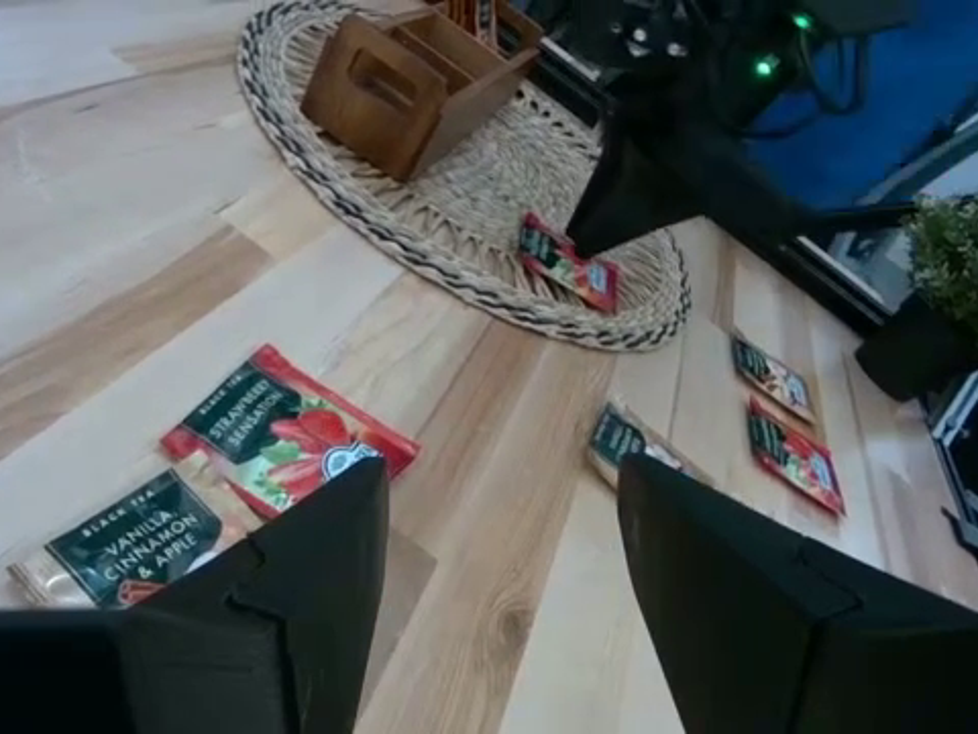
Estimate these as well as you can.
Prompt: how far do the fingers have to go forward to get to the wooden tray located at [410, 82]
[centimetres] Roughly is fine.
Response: about 31 centimetres

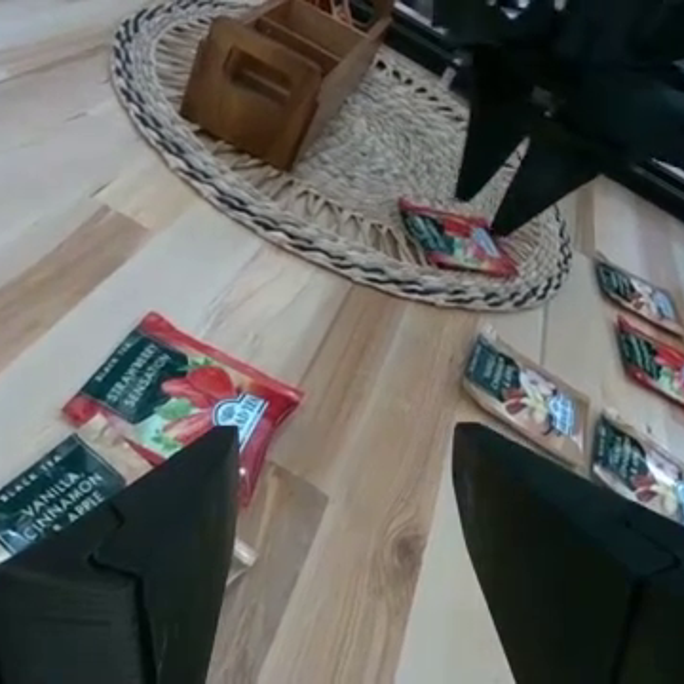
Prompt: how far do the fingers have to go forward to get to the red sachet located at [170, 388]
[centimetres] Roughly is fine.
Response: about 13 centimetres

